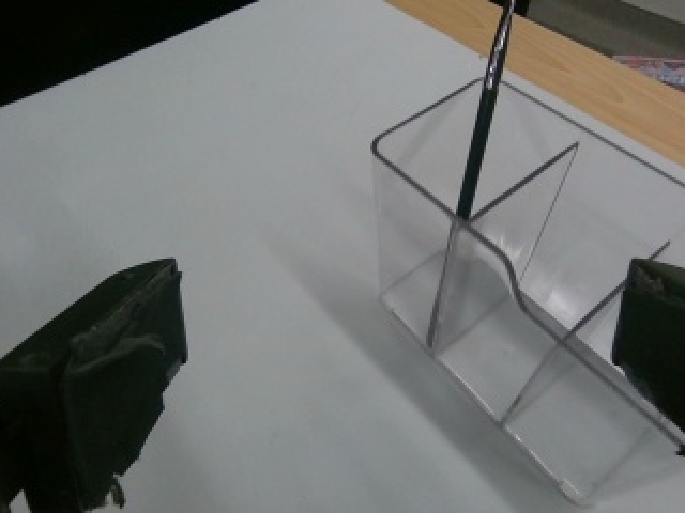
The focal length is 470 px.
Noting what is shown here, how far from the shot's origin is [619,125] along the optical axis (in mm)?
329

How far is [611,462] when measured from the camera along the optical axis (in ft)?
0.474

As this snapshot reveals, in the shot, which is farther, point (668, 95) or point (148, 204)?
point (668, 95)

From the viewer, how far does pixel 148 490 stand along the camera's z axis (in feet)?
0.638

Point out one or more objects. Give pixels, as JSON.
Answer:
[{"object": "dark pencil", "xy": [474, 161]}, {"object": "clear divided organizer", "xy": [531, 321]}]

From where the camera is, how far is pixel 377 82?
0.343 meters

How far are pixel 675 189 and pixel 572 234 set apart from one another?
0.151ft

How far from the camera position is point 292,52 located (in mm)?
374

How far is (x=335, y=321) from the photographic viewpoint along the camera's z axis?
23.3 centimetres

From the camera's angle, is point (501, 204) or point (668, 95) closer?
point (501, 204)

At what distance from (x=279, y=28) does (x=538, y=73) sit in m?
0.218

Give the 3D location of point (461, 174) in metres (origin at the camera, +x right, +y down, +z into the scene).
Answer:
(0.049, -0.034, 0.192)

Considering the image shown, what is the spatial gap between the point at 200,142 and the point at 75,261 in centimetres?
11.1

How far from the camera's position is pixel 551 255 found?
0.652ft

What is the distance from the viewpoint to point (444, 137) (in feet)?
0.574

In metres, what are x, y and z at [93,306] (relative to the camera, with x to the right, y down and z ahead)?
(-0.039, 0.008, 0.073)

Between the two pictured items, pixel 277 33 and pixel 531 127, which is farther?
pixel 277 33

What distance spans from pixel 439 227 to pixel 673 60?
5.148ft
